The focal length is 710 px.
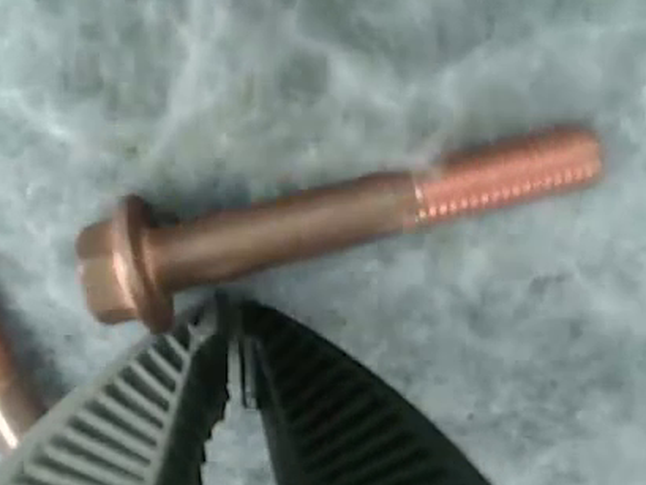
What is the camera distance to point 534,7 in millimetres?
97

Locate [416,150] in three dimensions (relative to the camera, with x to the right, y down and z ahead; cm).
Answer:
(1.4, -1.3, 10.5)

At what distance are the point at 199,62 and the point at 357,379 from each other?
5.1 cm

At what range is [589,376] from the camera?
126mm

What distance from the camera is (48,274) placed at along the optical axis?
109mm

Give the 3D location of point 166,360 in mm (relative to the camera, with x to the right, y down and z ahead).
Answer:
(-23, 17, 104)

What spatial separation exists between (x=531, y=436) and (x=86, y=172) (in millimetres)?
91

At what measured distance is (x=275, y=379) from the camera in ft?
0.347

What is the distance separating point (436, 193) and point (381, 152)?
1.0cm

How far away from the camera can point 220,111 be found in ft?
0.327

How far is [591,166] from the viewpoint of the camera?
10.3 centimetres

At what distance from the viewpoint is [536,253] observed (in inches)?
4.50

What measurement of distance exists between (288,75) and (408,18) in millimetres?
18

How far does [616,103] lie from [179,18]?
0.063 metres

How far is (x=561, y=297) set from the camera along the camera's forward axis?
0.388 ft

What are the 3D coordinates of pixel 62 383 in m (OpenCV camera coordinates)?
(-0.043, 0.023, 0.118)

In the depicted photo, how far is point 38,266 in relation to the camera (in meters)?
0.108
